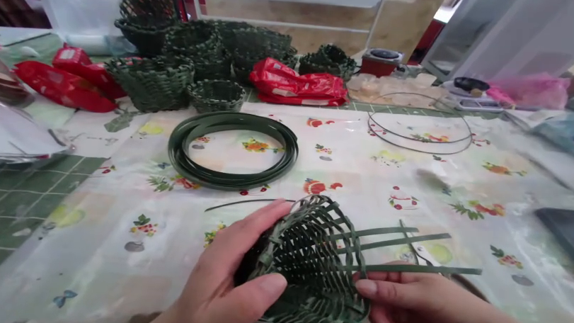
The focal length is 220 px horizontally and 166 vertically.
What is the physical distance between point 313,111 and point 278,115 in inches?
3.80

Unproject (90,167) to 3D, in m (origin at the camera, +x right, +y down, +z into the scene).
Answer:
(-0.328, 0.013, 0.363)

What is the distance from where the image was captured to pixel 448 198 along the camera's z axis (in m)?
0.384

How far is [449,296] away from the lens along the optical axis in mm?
164

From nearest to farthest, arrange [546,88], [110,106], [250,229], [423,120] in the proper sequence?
[250,229]
[110,106]
[423,120]
[546,88]

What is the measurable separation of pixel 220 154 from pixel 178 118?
0.181 metres

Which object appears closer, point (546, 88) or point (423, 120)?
point (423, 120)

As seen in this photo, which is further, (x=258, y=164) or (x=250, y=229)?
(x=258, y=164)

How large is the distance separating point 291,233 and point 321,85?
525 mm

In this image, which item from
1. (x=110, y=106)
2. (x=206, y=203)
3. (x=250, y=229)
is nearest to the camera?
(x=250, y=229)

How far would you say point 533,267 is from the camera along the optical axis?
0.966 ft

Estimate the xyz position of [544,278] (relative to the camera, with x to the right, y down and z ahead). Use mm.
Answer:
(349, 210, 283)

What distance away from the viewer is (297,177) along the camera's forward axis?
38.9 cm

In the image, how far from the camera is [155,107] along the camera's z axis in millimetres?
507

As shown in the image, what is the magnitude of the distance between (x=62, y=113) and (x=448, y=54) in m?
2.408

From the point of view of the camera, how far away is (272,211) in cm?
17.1

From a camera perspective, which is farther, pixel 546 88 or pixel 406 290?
pixel 546 88

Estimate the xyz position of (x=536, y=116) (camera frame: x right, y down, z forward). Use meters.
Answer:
(0.695, -0.162, 0.659)

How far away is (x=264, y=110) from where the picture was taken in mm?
576

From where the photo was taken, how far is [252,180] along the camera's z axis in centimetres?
36.7

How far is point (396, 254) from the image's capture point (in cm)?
28.5

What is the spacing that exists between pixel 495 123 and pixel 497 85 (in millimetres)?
259

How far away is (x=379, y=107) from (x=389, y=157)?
0.904 feet
